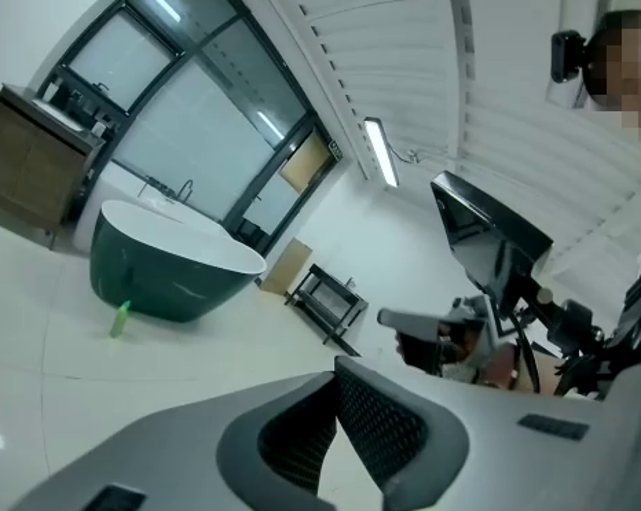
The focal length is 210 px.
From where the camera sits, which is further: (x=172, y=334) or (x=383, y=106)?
(x=383, y=106)

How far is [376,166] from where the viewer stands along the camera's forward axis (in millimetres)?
3425

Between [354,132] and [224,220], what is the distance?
7.090 ft

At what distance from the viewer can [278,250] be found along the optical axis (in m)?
3.186

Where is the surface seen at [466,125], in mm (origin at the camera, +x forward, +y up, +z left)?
(1531, 1258, -1373)

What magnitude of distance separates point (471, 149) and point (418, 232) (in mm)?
1527

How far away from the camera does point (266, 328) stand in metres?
2.155

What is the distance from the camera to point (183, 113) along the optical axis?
1.654 m

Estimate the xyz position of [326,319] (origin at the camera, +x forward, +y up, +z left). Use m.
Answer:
(2.897, -0.916, -0.083)

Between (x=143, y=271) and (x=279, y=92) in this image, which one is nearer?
(x=143, y=271)

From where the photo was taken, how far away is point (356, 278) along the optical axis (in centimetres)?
328.5

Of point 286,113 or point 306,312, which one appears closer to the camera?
point 286,113

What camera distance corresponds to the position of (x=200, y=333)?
138.2 cm

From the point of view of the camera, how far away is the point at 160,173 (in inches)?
71.34

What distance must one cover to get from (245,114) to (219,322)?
2225mm

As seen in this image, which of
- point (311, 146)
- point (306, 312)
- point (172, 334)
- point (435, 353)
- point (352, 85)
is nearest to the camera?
point (435, 353)

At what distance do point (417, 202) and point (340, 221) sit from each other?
1365 millimetres

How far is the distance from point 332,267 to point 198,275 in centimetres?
254.4

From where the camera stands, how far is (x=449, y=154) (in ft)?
5.925

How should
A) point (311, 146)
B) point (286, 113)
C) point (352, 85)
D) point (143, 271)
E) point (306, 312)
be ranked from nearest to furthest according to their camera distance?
1. point (143, 271)
2. point (352, 85)
3. point (286, 113)
4. point (311, 146)
5. point (306, 312)

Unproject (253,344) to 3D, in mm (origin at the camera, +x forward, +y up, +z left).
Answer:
(1738, -787, 601)

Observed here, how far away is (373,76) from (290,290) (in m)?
3.283

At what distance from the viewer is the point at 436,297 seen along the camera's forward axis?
8.648 feet
